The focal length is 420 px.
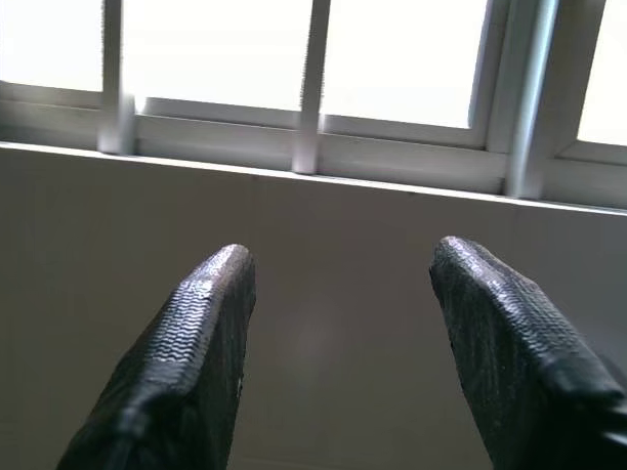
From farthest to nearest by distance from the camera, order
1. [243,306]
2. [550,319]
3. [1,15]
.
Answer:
1. [1,15]
2. [243,306]
3. [550,319]

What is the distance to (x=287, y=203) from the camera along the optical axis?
30.4 cm

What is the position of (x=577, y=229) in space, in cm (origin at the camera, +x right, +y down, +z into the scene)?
(19.1, -0.4, 30.2)

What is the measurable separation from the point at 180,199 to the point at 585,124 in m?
0.36

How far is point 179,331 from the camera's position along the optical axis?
64mm

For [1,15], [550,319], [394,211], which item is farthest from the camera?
[1,15]

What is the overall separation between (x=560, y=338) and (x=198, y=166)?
0.28 m

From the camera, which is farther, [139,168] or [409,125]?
[409,125]

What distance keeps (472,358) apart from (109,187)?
0.30 m

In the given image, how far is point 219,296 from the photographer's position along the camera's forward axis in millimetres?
73

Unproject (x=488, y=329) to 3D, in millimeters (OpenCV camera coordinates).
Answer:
(30, 16, 73)

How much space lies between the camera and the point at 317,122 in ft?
1.17

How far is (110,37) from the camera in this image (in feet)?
1.14

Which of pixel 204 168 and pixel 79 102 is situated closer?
pixel 204 168

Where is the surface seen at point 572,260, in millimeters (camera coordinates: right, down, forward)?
(189, 19, 305)

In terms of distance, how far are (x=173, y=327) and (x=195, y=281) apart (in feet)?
0.04

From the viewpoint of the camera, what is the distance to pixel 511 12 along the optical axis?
0.36 m

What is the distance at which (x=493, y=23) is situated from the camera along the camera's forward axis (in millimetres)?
367

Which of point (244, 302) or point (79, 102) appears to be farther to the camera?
point (79, 102)

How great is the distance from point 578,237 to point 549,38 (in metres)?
0.16

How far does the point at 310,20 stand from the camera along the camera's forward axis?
33.9cm

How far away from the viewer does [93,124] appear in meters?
0.38

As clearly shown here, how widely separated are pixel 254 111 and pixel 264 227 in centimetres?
13.3
